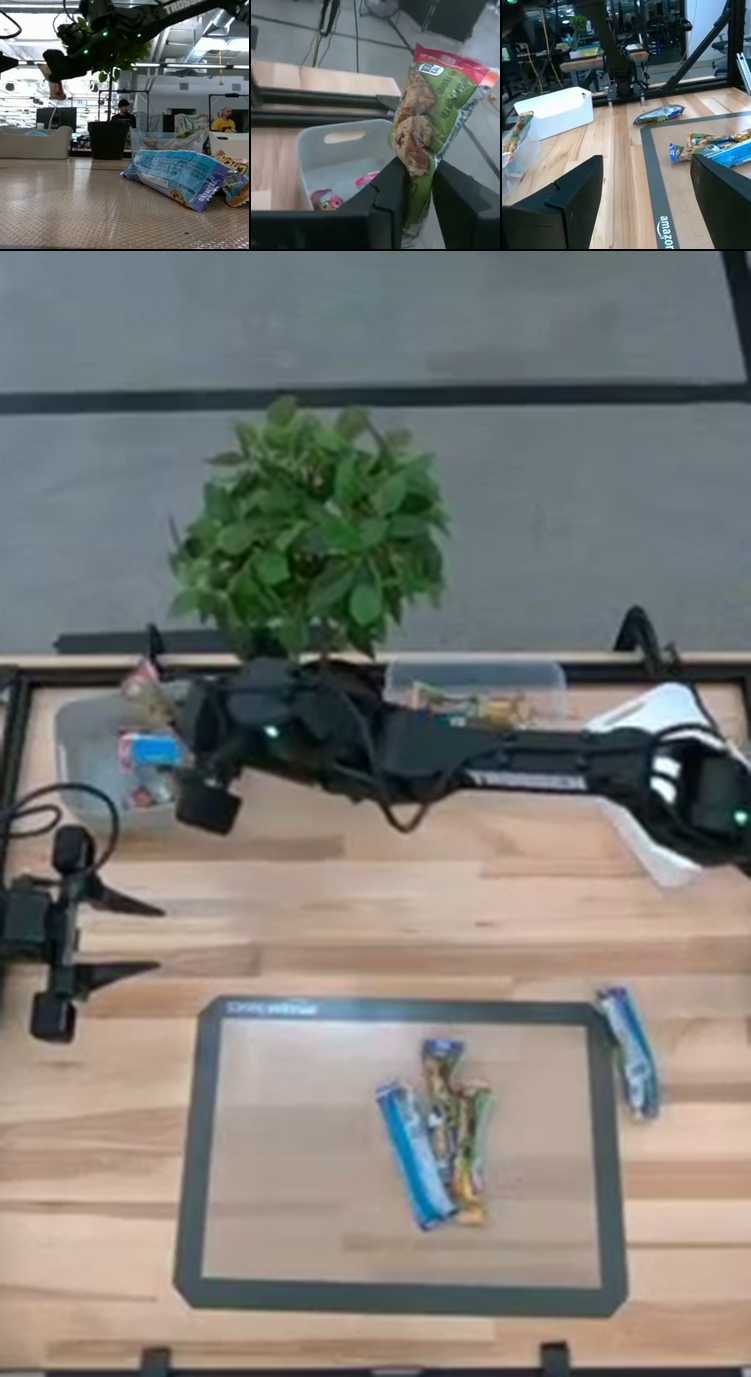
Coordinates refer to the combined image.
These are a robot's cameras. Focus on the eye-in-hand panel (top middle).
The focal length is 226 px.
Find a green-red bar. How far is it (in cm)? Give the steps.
Location: (434, 113)
Endpoints: (403, 230), (459, 56)
Apparent span = √((459 - 403)² + (230 - 56)²) = 183 px
Actual span ≈ 7.7 cm
Depth = focal length · actual span / apparent span = 226 · 7.7 / 183 = 9.5 cm
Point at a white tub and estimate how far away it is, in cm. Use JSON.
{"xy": [337, 149], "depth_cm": 31.7}
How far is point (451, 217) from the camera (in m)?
0.08
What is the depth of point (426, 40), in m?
3.25
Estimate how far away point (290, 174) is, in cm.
31.0
